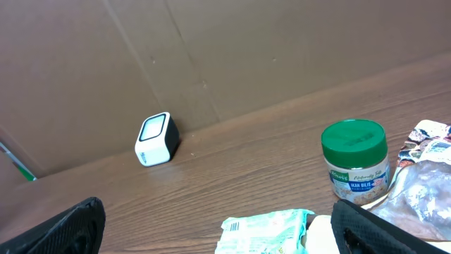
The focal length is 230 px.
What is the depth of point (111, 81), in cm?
65.0
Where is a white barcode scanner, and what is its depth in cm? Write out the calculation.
Position in the image: (158, 137)
Opposite edges: (134, 147), (178, 132)
Size in pixels = sqrt((178 - 134)**2 + (147 - 132)**2) = 46 px
Actual size ~ 12.1 cm
Distance = focal length * actual size / size in pixels = 230 * 12.1 / 46 = 60.5 cm
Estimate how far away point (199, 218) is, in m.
0.358
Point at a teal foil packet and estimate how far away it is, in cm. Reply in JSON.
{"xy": [268, 233], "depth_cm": 25.9}
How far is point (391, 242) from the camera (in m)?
0.063
